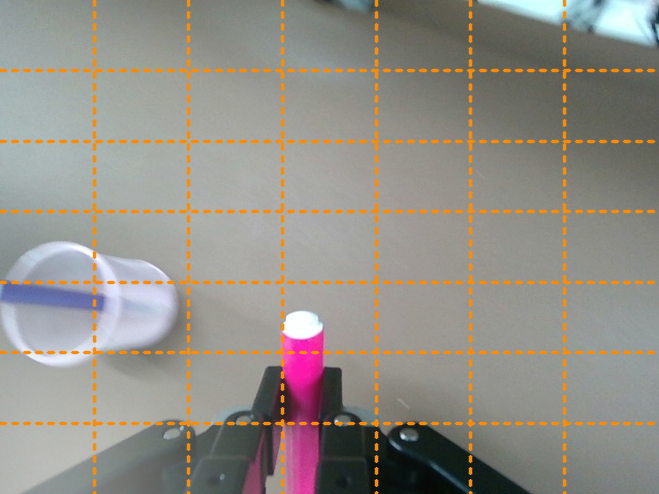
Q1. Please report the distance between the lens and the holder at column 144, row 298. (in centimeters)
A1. around 33.6 cm

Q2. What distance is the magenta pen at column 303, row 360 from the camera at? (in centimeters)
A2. around 13.8 cm

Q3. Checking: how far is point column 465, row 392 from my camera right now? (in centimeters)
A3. around 34.6 cm

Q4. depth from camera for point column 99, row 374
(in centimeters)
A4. around 38.5 cm

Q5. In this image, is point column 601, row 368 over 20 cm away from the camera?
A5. yes

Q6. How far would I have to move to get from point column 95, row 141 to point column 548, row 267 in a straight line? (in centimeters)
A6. around 47.2 cm

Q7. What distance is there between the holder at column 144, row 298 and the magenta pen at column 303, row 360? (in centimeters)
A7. around 24.8 cm

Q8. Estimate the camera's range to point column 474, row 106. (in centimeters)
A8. around 38.5 cm

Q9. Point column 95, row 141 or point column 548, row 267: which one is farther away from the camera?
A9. point column 95, row 141

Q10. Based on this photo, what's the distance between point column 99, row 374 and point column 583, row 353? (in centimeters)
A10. around 44.7 cm

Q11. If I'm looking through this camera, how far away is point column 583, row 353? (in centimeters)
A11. around 34.1 cm

